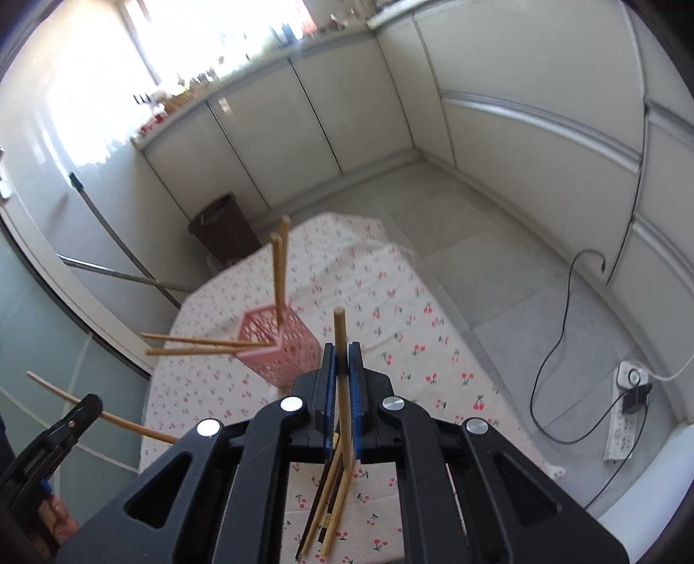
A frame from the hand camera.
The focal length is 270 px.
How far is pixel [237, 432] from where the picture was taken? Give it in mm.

From the lens, pixel [237, 432] is about 66 mm away.

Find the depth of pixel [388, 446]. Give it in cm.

Measured from the camera, pixel [388, 446] is 6.2 cm away.

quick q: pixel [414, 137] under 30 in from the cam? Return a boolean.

false

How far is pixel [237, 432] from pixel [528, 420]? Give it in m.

The distance separating pixel [237, 432] and pixel [528, 420] is roughly 0.567 m.

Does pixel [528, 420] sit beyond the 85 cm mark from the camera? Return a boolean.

false

